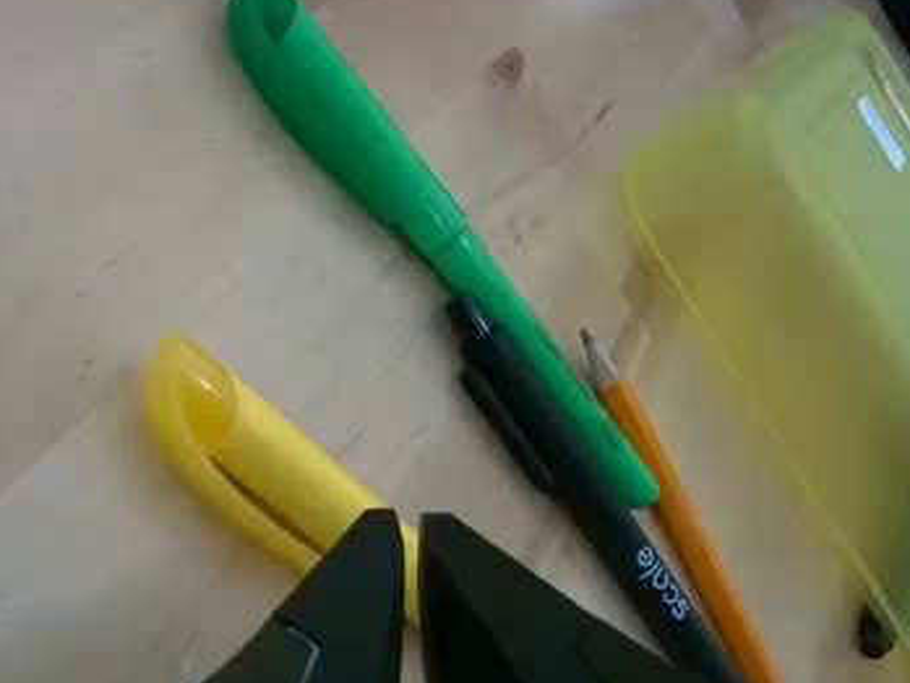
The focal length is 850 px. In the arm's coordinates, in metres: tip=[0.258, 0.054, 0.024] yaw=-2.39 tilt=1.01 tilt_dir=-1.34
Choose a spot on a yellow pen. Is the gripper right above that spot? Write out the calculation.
Yellow pen: at (251, 454)
Going straight down, the gripper lands at: (288, 589)
Gap right in the picture: about -0.014 m
Gap up in the picture: about 0.014 m
Picture right, in the arm's axes = (cos(yaw), sin(yaw)) = (cos(-2.39), sin(-2.39)) = (-0.731, -0.683)
Picture up, in the arm's axes = (-sin(yaw), cos(yaw)) = (0.683, -0.731)
Move = gap right * picture right + gap up * picture up = -0.014 * (-0.731, -0.683) + 0.014 * (0.683, -0.731) = (0.020, -0.001) m
New position = tip + move = (0.258, 0.054) + (0.020, -0.001) = (0.278, 0.053) m
Length of the move = sqrt(0.020^2 + (-0.001)^2) = 0.02002 m
Lined up (within 0.02 m)? 0.02002 >= 0.02, so no
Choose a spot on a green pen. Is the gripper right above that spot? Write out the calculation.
Green pen: at (405, 194)
Going straight down, the gripper lands at: (288, 589)
Gap right in the picture: about 0.015 m
Gap up in the picture: about 0.075 m
Picture right, in the arm's axes = (cos(yaw), sin(yaw)) = (cos(-2.39), sin(-2.39)) = (-0.731, -0.683)
Picture up, in the arm's axes = (-sin(yaw), cos(yaw)) = (0.683, -0.731)
Move = gap right * picture right + gap up * picture up = 0.015 * (-0.731, -0.683) + 0.075 * (0.683, -0.731) = (0.040, -0.065) m
New position = tip + move = (0.258, 0.054) + (0.040, -0.065) = (0.298, -0.011) m
Length of the move = sqrt(0.040^2 + (-0.065)^2) = 0.076 m
Lined up (within 0.02 m)? 0.076 >= 0.02, so no
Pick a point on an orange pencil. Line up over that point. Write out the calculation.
Orange pencil: at (692, 548)
Going straight down, the gripper lands at: (288, 589)
Gap right in the picture: about 0.110 m
Gap up in the picture: about 0.025 m
Picture right, in the arm's axes = (cos(yaw), sin(yaw)) = (cos(-2.39), sin(-2.39)) = (-0.731, -0.683)
Picture up, in the arm's axes = (-sin(yaw), cos(yaw)) = (0.683, -0.731)
Move = gap right * picture right + gap up * picture up = 0.110 * (-0.731, -0.683) + 0.025 * (0.683, -0.731) = (-0.063, -0.093) m
New position = tip + move = (0.258, 0.054) + (-0.063, -0.093) = (0.195, -0.039) m
Length of the move = sqrt((-0.063)^2 + (-0.093)^2) = 0.112 m
Lined up before the move (within 0.02 m)? 0.112 >= 0.02, so no
